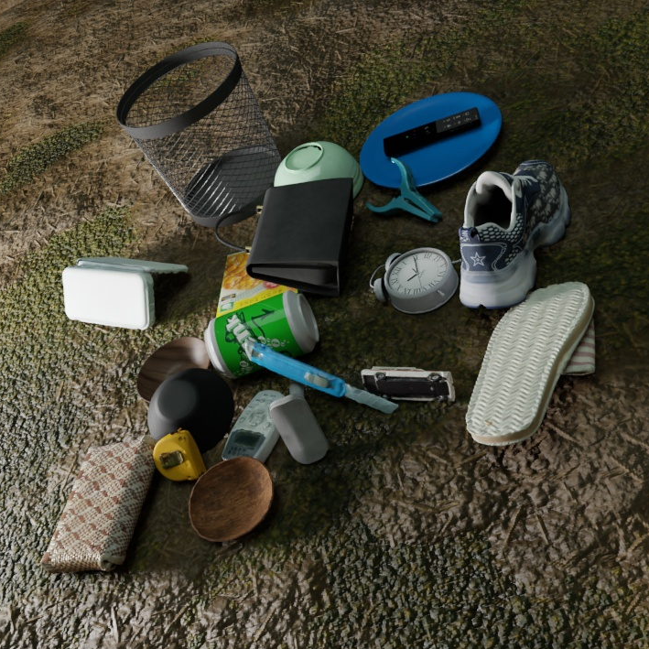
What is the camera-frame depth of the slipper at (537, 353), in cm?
92.6
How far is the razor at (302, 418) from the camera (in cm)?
104.2
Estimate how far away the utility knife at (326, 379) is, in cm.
105.0
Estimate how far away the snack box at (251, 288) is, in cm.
125.3
